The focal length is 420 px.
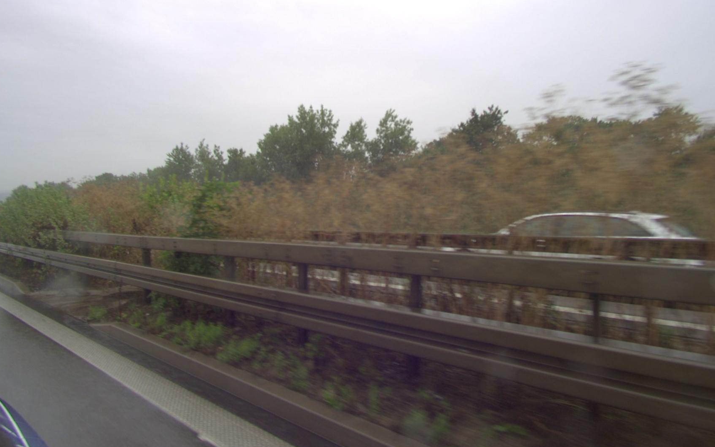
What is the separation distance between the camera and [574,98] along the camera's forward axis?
3261 mm

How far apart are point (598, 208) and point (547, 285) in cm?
82

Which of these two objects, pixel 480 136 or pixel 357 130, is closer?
pixel 480 136

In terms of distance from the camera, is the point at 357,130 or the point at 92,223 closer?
the point at 92,223

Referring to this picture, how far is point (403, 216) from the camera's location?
4936 mm

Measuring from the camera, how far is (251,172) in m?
47.6

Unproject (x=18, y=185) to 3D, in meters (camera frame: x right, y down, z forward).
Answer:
(-8.73, -0.95, 10.54)

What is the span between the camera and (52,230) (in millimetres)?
9820

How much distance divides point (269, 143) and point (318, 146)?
5.79 meters

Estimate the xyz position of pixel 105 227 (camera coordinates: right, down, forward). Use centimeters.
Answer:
(-550, 8, 900)

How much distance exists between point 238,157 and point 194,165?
29.7ft

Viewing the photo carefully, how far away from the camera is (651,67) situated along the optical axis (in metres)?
3.03

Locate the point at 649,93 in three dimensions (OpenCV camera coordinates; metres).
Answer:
(2.07, -0.90, 3.03)

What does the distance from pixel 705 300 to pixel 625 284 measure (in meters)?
0.39

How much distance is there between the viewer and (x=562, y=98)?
11.0ft

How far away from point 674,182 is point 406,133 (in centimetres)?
3462

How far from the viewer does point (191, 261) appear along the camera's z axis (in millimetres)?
8459

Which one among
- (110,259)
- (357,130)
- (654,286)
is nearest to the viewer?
(654,286)

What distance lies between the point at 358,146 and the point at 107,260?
104ft

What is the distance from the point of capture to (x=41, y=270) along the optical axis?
33.5 feet

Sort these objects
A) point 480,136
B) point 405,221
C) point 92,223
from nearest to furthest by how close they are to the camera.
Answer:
point 405,221 < point 92,223 < point 480,136

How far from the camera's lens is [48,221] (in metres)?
8.68
